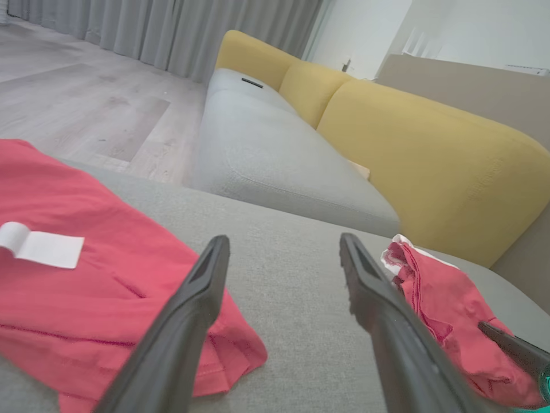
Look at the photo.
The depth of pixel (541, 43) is 1178 mm.
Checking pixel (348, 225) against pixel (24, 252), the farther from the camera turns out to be pixel (348, 225).
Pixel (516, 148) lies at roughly 675 mm from the camera.
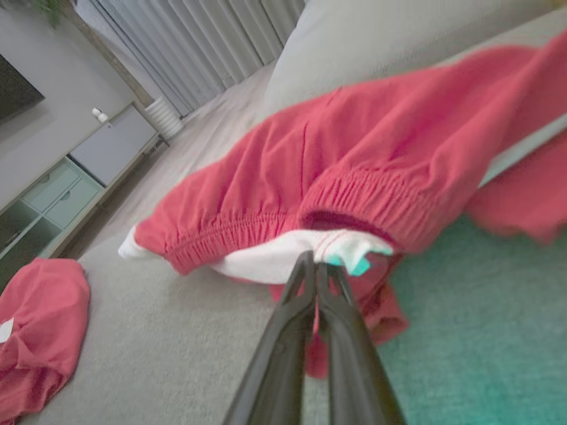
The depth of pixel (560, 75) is 95 mm.
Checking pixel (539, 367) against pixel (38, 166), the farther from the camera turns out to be pixel (38, 166).
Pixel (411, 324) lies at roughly 106 mm from the camera.
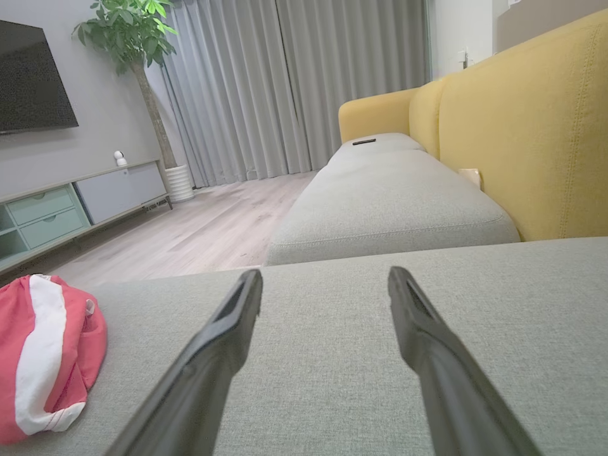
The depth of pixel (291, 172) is 4002 mm.
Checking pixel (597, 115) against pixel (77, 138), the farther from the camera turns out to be pixel (77, 138).
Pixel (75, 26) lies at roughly 2833 mm from the camera.
